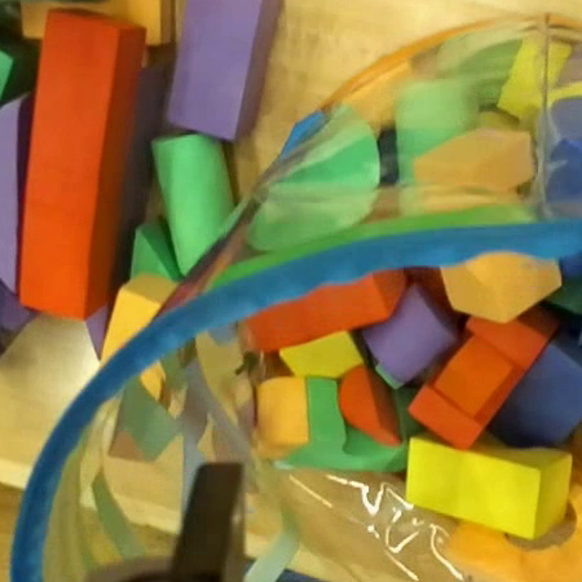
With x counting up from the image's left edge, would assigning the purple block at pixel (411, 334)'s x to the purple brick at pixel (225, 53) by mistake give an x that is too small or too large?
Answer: Too large
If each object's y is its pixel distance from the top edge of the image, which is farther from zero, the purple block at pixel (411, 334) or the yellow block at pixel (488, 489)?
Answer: The yellow block
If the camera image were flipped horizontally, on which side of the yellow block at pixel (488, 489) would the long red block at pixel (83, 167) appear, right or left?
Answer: Right
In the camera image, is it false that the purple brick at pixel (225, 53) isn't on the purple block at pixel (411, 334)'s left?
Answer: Yes
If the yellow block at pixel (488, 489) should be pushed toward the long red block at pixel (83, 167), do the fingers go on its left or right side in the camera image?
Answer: Right
